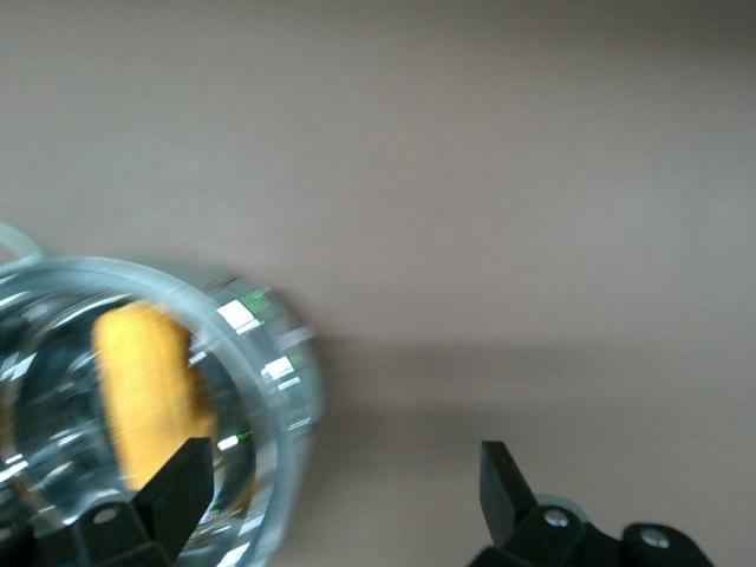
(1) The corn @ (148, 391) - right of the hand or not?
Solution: No.
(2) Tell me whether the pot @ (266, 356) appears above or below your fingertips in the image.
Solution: Above.
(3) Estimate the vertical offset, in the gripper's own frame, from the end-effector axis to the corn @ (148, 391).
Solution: Down: 1.1 inches.
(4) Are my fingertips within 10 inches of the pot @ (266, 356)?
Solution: Yes.
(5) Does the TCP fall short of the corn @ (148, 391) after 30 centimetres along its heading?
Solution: No.
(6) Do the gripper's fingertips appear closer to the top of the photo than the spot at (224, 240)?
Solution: No.
